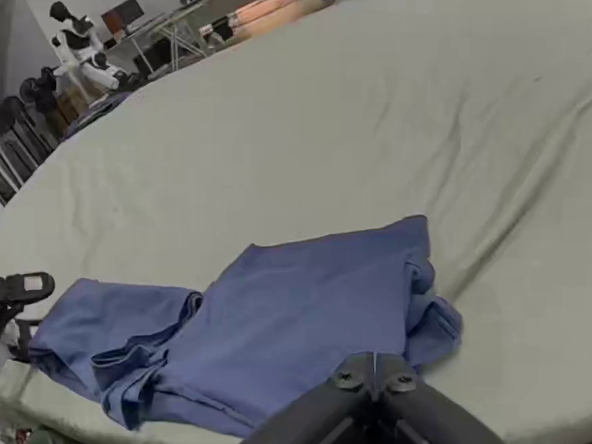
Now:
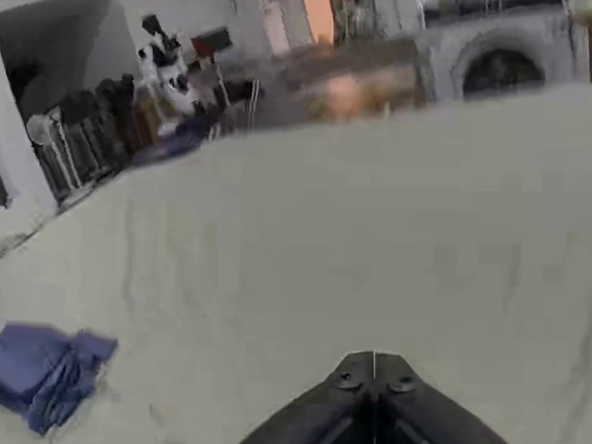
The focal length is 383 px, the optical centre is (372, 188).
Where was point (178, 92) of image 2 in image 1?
[98, 69]
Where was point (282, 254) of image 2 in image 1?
[200, 142]
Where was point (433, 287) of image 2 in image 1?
[324, 122]
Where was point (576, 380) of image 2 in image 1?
[449, 152]
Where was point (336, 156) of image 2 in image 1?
[245, 65]
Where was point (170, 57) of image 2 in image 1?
[84, 37]
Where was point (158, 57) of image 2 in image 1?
[72, 41]
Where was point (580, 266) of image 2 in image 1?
[452, 78]
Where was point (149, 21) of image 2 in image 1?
[56, 8]
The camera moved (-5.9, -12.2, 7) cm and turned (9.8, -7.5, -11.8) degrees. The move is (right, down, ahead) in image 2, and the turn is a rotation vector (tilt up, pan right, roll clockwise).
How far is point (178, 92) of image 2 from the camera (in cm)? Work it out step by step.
In image 1: (98, 69)
Lens distortion: too large to triangulate
Estimated depth ≈ 380.3 cm
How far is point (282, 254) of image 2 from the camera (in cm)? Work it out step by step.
In image 1: (200, 142)
Lens distortion: too large to triangulate
Estimated depth ≈ 57.3 cm
